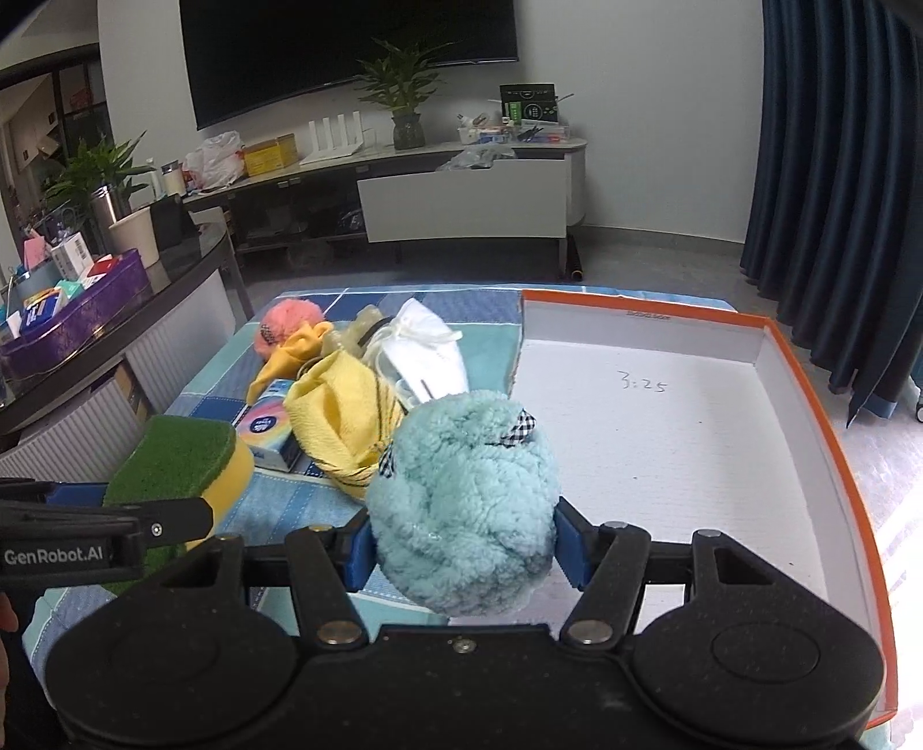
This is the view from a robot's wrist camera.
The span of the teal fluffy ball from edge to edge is 53mm.
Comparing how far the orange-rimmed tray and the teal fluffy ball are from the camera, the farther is the orange-rimmed tray.
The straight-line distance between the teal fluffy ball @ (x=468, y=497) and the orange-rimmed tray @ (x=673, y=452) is 207mm.
